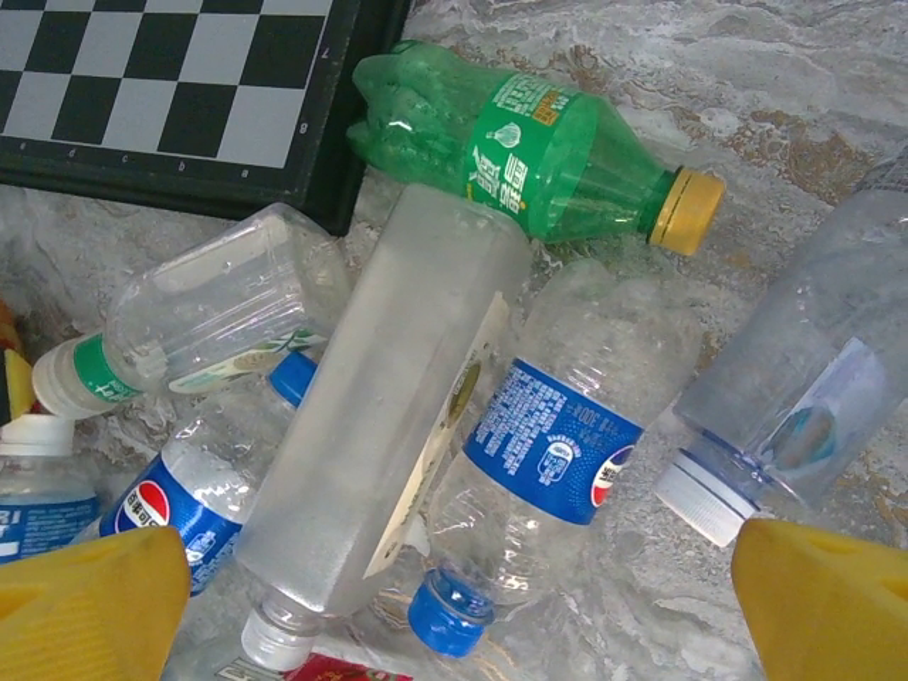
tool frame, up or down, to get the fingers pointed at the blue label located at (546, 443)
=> Down
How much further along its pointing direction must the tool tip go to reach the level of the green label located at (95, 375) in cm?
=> 16 cm
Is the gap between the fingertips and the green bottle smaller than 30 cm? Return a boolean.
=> True
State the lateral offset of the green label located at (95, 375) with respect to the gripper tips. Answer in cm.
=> 17 cm left
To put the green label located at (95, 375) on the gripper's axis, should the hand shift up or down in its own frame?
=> Down
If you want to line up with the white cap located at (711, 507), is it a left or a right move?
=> Right
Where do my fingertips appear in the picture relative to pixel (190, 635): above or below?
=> Above
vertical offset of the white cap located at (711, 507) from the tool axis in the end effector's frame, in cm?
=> 6 cm down
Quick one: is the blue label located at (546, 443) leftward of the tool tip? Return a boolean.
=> False
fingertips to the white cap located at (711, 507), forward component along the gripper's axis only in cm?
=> 7 cm
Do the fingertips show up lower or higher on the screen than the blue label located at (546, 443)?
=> Lower
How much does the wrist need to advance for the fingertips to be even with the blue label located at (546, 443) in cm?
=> 9 cm
